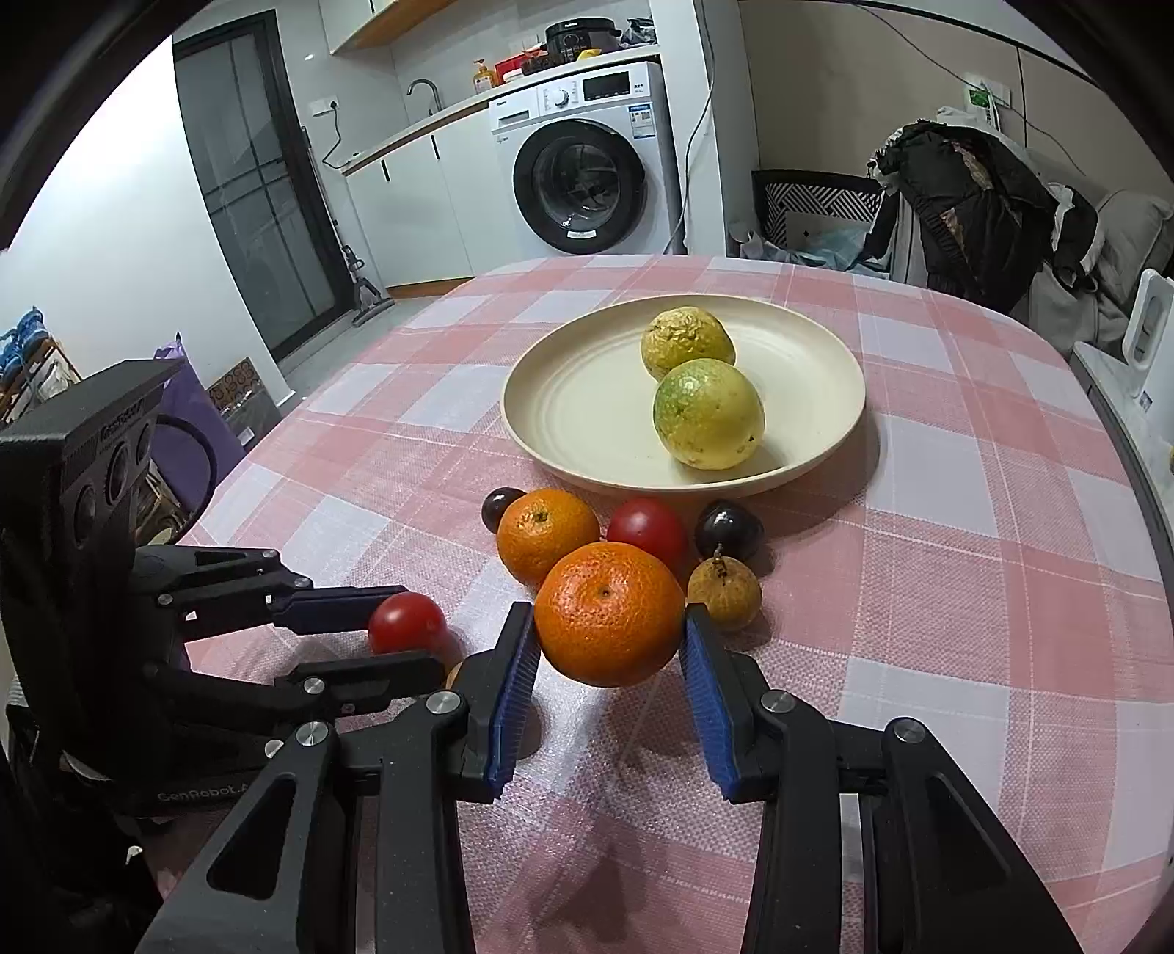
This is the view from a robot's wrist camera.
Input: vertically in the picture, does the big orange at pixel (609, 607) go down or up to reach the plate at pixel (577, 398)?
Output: up
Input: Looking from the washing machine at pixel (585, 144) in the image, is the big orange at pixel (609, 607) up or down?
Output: down
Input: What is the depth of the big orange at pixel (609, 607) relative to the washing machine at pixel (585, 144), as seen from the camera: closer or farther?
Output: closer
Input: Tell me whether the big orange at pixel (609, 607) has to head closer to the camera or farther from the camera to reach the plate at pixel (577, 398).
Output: farther
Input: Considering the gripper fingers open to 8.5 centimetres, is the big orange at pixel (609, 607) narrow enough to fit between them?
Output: yes
